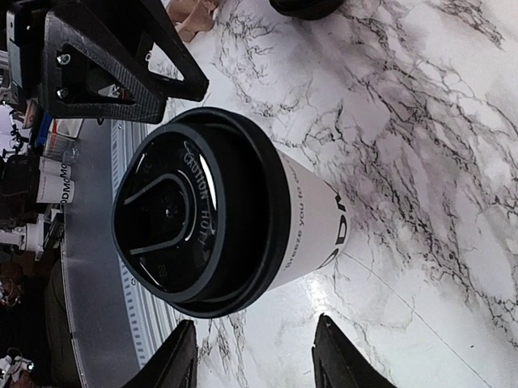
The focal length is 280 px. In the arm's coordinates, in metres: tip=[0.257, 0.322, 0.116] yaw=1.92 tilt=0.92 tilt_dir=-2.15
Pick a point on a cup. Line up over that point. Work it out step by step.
Cup: at (222, 220)
Where the gripper would land: (349, 294)
Error right in the image ≈ 0.005 m, ignoring height (the point only appears left of the landing spot because of the viewpoint)
Error up in the image ≈ 0.040 m
Image right, in the arm's axes = (cos(yaw), sin(yaw)) = (cos(1.92), sin(1.92)) = (-0.342, 0.940)
Image up, in the arm's axes = (-sin(yaw), cos(yaw)) = (-0.940, -0.342)
Move = error right × image right + error up × image up = 0.005 × (-0.342, 0.940) + 0.040 × (-0.940, -0.342) = (-0.039, -0.009) m
Target = tip + move = (0.257, 0.322) + (-0.039, -0.009) = (0.218, 0.313) m
Length of the move = √((-0.039)² + (-0.009)²) = 0.040 m
Lined up before moving (within 0.02 m)? 0.040 ≥ 0.02, so no
